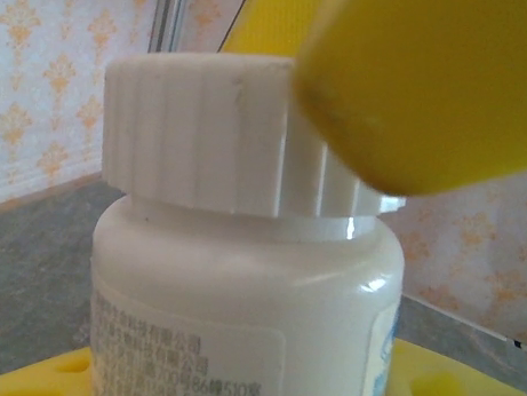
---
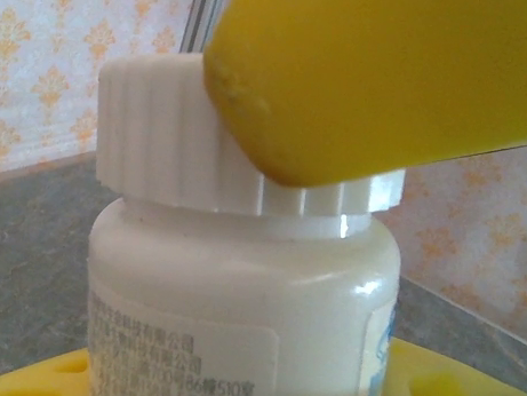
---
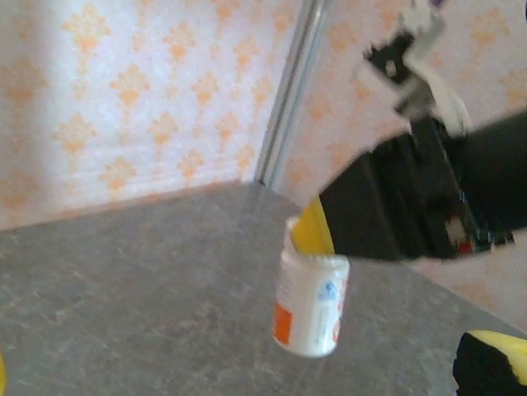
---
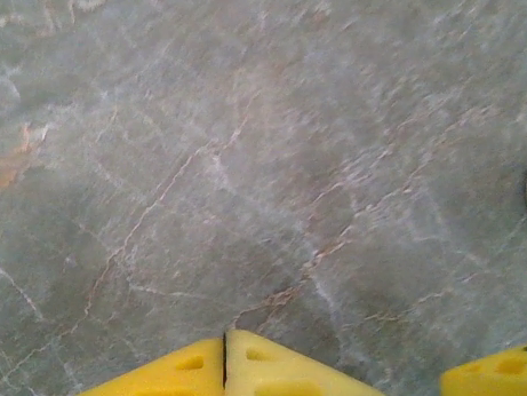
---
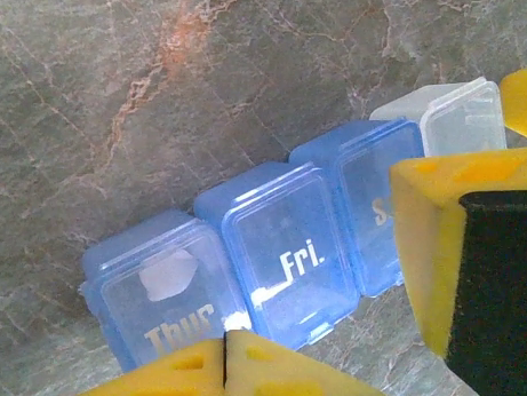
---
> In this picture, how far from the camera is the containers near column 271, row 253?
9.8cm.
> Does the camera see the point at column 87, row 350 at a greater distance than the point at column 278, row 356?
Yep.
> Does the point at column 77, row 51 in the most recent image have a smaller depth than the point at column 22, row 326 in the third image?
Yep.
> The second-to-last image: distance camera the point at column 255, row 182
17.4cm.
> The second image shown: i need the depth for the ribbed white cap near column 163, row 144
5.2cm.
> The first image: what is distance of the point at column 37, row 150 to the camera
58.4cm.
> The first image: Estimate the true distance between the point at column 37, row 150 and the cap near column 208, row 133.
61.7cm.
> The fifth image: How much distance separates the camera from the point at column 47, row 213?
9.4cm.
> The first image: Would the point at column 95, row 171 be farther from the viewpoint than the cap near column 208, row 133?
Yep.
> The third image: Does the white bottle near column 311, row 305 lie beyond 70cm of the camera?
Nope.
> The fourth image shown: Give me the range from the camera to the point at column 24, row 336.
13.7cm.
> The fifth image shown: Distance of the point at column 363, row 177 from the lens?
10.8cm.
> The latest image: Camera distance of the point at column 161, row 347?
9.1cm.
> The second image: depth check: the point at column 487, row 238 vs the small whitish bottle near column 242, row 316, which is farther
The point at column 487, row 238.
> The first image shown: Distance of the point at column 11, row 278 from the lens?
42.6cm.
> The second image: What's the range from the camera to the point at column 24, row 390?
6.7cm.
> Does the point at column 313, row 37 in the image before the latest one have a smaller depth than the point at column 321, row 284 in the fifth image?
Nope.
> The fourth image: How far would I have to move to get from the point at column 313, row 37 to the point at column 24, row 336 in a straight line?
15.6cm.
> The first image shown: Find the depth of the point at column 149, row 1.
69.0cm.
